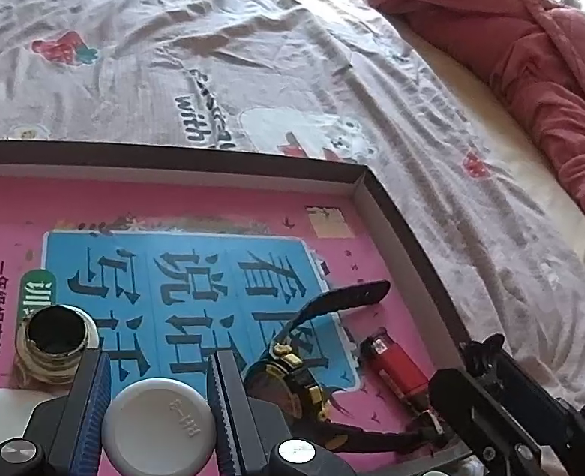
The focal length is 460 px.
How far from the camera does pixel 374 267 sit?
0.32 meters

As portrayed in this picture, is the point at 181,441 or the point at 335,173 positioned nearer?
the point at 181,441

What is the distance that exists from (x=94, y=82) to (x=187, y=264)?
0.23 m

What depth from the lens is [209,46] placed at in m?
0.50

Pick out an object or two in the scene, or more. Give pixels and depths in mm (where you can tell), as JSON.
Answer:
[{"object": "white bottle", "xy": [160, 430], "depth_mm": 94}, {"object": "bulb socket", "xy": [54, 341], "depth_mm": 163}, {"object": "red lighter", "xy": [395, 355], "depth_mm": 254}, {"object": "rolled red quilt", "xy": [582, 88]}]

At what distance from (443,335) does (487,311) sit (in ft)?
0.29

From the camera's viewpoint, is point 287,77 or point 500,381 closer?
point 500,381

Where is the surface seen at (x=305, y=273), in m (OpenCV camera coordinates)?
(0.009, 0.022, 0.292)

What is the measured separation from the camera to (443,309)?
0.28 metres

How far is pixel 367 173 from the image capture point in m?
0.36

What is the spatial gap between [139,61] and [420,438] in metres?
0.42

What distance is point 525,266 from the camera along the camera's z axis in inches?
16.38

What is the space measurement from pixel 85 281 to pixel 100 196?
0.07m

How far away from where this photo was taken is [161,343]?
0.719 ft

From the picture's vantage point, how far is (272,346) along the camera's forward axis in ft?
0.66

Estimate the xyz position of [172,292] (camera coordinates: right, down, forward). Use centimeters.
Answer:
(-6.5, 3.0, 24.3)

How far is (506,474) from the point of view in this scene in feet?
0.42

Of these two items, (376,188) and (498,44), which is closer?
(376,188)
